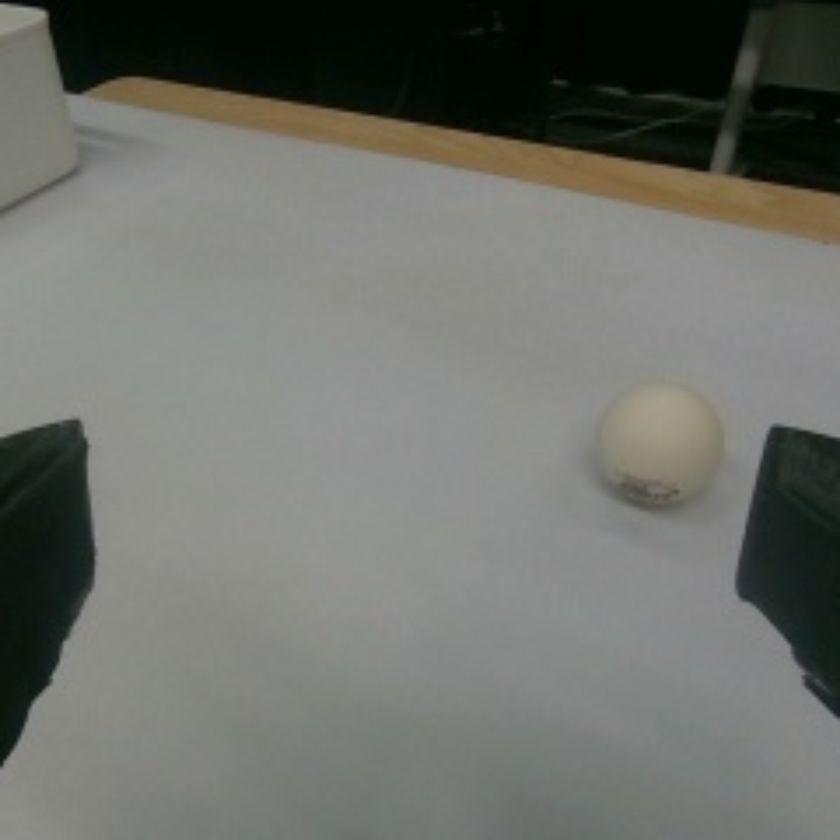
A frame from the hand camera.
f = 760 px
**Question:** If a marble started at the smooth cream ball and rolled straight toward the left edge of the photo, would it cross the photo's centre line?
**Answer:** Yes.

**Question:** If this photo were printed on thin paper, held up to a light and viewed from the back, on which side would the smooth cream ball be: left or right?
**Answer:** Left.

